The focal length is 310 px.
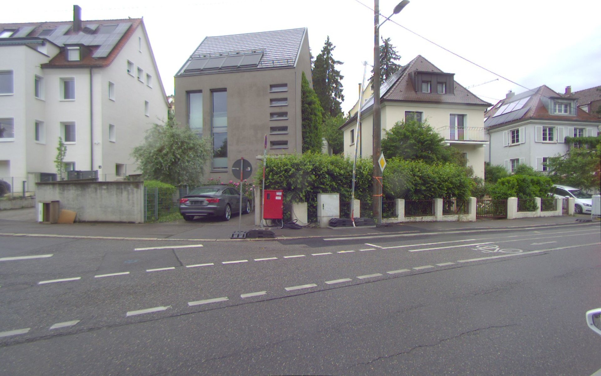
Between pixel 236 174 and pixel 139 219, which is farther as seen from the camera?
pixel 139 219

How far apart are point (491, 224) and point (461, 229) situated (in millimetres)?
2987

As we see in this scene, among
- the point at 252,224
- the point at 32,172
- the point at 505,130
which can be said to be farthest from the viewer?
the point at 505,130

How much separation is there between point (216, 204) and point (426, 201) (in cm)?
988

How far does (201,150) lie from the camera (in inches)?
604

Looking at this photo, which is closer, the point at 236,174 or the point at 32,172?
the point at 236,174

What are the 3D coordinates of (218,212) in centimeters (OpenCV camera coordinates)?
(-332, 84, 1211)

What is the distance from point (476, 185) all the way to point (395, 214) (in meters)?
14.7

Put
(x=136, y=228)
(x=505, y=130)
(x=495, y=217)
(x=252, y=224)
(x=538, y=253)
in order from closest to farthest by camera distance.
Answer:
(x=538, y=253) < (x=136, y=228) < (x=252, y=224) < (x=495, y=217) < (x=505, y=130)

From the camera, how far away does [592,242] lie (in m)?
9.24

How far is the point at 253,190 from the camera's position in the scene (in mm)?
11264

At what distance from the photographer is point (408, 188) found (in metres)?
13.8

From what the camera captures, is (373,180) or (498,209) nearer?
(373,180)

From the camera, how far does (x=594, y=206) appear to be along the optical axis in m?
18.2

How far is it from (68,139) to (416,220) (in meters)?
24.1

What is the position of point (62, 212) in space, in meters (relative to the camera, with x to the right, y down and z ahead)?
(-9.12, 0.83, 11.69)

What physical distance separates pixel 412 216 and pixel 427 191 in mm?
1612

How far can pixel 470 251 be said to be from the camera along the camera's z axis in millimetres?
7546

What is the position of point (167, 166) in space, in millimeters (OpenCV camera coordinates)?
(-6636, -1124, 15159)

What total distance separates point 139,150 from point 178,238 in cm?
849

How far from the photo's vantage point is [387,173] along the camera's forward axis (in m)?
12.9

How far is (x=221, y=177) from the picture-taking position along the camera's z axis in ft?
62.4

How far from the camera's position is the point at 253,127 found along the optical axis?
61.4 feet
